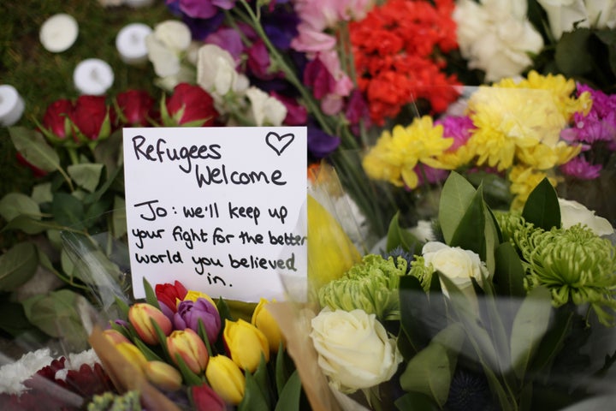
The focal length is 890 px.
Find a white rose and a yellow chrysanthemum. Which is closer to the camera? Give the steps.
White rose: at (353, 349), depth ~ 57.9 cm
Yellow chrysanthemum: at (511, 123), depth ~ 73.6 cm
Depths: 57.9 < 73.6
Closer to the camera: white rose
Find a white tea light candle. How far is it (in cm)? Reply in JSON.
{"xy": [92, 76], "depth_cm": 99.6}
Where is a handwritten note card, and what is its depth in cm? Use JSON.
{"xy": [216, 209], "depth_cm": 70.2}
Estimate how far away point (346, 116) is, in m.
0.958
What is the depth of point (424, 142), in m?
0.777
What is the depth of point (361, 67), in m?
0.982
